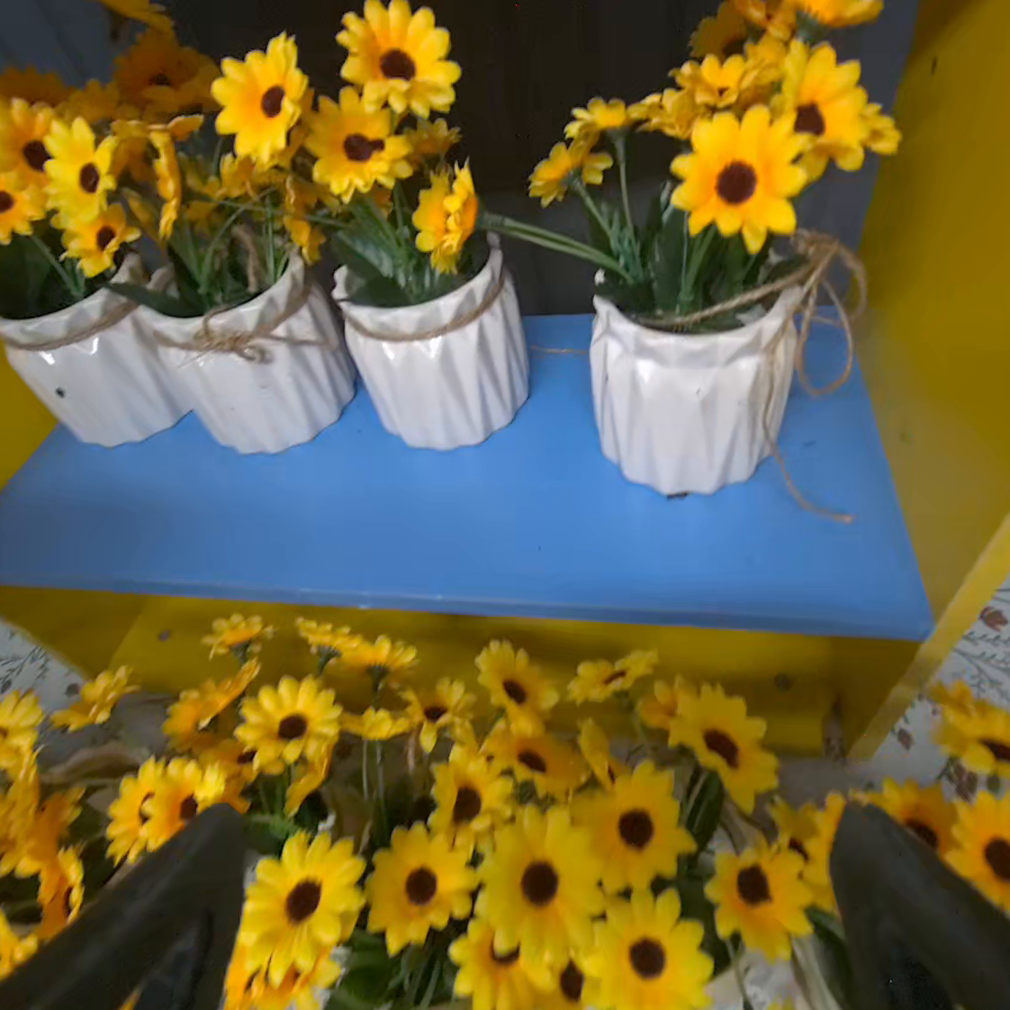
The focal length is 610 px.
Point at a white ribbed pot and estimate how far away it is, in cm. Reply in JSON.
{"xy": [450, 381], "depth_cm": 29.8}
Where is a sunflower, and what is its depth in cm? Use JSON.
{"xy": [648, 962], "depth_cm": 19.2}
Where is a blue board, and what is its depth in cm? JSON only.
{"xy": [504, 527], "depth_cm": 29.5}
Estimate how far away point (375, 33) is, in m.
0.209
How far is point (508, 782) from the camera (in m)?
0.233
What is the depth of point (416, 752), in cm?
26.2
